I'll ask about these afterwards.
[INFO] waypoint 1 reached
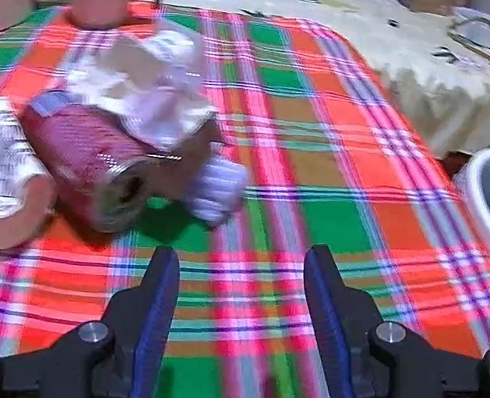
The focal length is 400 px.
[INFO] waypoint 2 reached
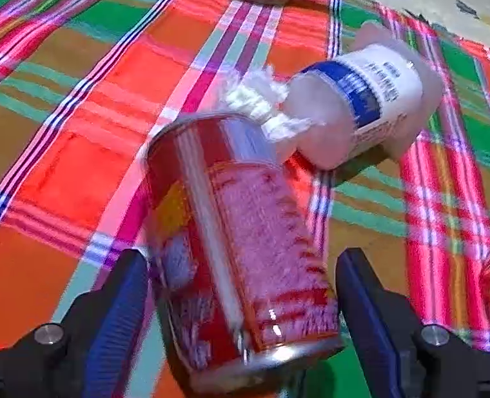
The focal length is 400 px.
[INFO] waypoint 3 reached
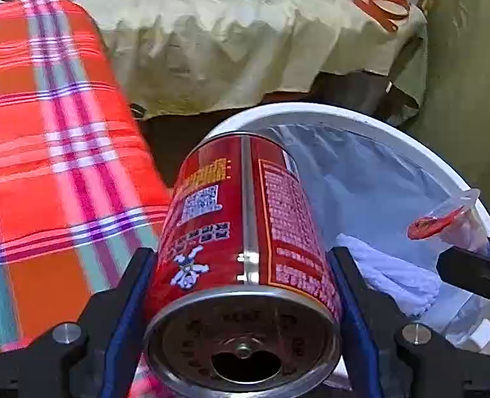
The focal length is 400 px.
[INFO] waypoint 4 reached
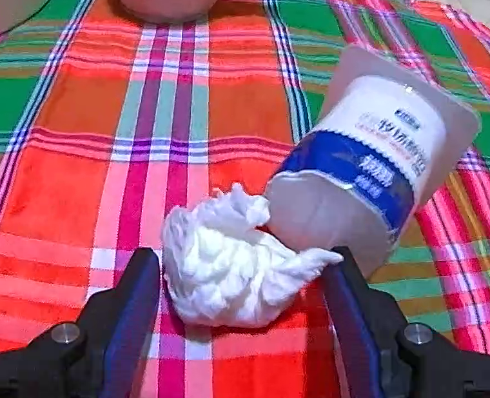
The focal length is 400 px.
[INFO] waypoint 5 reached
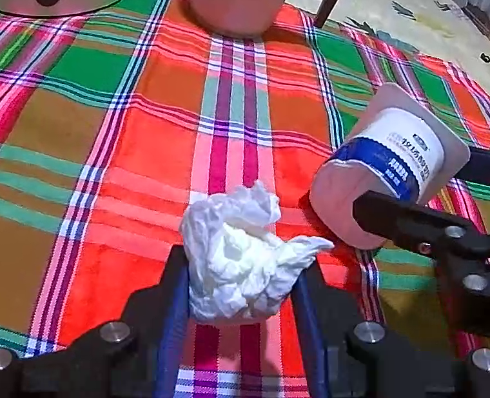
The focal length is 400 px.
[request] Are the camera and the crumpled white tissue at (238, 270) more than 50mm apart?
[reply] yes
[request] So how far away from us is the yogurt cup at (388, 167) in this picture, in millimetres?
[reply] about 166mm
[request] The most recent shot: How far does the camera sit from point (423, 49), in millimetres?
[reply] about 662mm
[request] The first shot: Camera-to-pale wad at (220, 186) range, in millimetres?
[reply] about 231mm
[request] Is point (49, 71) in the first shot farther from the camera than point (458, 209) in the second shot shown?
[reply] yes
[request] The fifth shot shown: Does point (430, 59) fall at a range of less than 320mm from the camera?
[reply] no
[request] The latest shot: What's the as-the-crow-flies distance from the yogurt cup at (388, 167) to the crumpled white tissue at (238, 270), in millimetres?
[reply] about 97mm
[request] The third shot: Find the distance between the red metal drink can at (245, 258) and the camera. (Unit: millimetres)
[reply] about 89mm
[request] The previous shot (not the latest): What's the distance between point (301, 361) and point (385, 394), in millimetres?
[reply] about 60mm
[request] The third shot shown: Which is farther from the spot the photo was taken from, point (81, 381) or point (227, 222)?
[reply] point (227, 222)
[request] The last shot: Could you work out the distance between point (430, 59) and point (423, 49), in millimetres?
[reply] about 282mm
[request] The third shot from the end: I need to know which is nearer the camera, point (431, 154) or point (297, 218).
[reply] point (297, 218)
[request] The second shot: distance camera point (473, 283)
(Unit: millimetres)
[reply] about 178mm
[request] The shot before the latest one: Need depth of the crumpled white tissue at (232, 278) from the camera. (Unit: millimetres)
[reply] about 106mm
